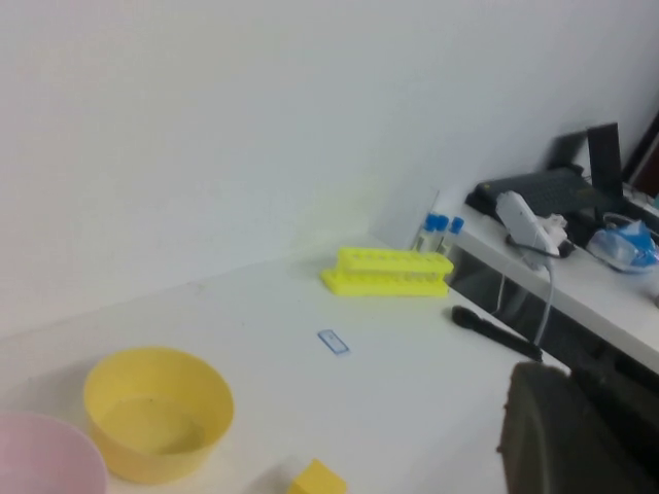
Looking from the camera, how much further away is pixel 291,411 than pixel 66,437? Give it in cm. Leave out the unit.
17.3
Find the distance between the yellow tube rack at 390,272 and the camera. Give it in cm. Leave out the unit.
86.7
Estimate the true distance between pixel 619,34 and the yellow tube rack at 390,272. Give it in cm. Leave out the unit.
77.1
What's the z-distance of pixel 619,34 from the camera? Give it in cm. Leave out the unit.
124.3
Compute the depth of pixel 511,252 in camera coordinates. Give it in cm. Leave out the unit.
108.1
What depth does the camera see pixel 441,44 at? Give it in cm. Leave out the unit.
82.6
Does the gap between the lens and pixel 495,172 exceed 60 cm? (yes/no)
Yes
